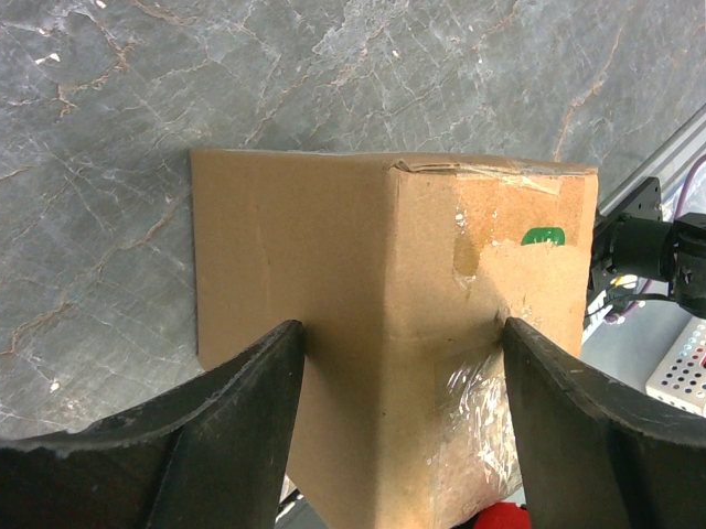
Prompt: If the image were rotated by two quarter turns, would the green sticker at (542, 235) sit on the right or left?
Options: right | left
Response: left

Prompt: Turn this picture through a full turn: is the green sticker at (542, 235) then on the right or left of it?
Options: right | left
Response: right

